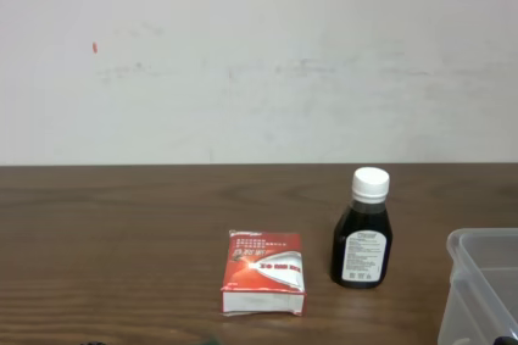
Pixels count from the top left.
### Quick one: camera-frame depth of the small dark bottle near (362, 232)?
Approx. 34.1 cm

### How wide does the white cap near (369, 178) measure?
Approx. 2.9 cm

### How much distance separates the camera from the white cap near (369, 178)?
Approx. 32.5 cm

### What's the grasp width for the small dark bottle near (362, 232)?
Approx. 4.8 cm

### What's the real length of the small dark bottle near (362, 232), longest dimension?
Approx. 11.4 cm

